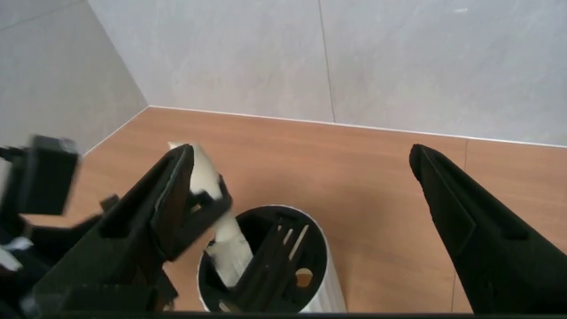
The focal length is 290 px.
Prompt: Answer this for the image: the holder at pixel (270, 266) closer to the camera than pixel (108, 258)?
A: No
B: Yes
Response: A: No

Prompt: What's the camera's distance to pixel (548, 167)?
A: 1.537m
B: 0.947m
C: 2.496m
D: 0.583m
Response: D: 0.583m

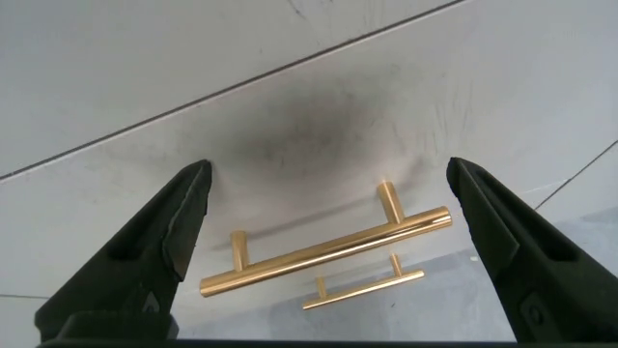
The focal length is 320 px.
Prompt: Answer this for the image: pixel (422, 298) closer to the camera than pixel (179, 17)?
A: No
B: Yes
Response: A: No

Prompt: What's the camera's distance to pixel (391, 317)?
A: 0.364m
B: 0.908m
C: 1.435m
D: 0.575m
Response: D: 0.575m

